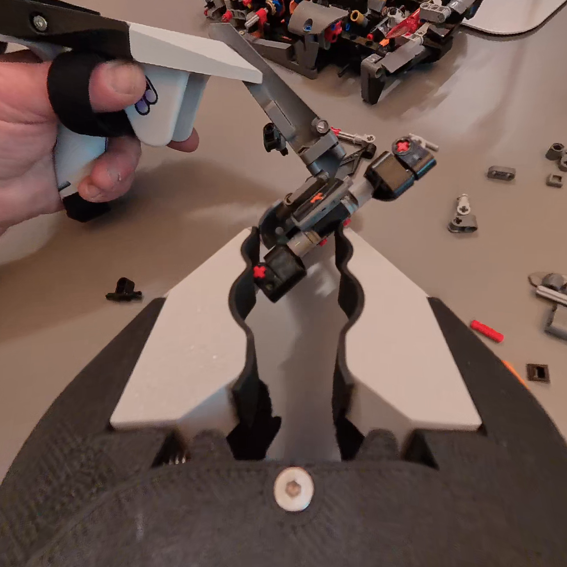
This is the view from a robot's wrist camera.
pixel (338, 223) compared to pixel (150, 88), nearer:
Pixel (338, 223).
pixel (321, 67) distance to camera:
27.7cm.
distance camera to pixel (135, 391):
7.1cm.
